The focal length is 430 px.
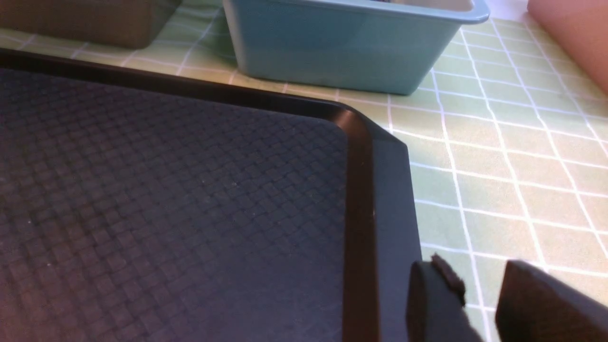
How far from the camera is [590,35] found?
435 millimetres

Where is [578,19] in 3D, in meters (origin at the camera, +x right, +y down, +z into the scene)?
(0.279, -0.168, 0.452)

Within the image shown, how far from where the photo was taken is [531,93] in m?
0.391

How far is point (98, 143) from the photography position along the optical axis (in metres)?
0.281

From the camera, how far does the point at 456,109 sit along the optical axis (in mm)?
365

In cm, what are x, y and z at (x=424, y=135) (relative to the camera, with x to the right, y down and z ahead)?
(8.8, -3.4, 33.7)

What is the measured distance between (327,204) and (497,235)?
0.106 metres

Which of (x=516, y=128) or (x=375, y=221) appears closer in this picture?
(x=375, y=221)

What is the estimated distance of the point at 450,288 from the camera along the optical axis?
0.306 ft

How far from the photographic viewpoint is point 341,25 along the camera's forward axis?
1.032ft

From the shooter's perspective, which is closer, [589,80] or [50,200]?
[50,200]

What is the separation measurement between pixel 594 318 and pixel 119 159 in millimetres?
261

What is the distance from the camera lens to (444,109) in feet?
1.199

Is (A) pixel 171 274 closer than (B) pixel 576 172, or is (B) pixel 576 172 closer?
(A) pixel 171 274

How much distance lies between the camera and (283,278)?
22.5 centimetres

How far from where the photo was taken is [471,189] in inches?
11.62

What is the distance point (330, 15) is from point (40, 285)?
24.2cm

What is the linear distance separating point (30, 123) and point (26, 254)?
0.112 meters

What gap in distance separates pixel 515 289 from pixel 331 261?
5.76 inches

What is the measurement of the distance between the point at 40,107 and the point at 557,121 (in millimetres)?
398

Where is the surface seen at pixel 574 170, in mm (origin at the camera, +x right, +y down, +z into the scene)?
(191, -6, 314)
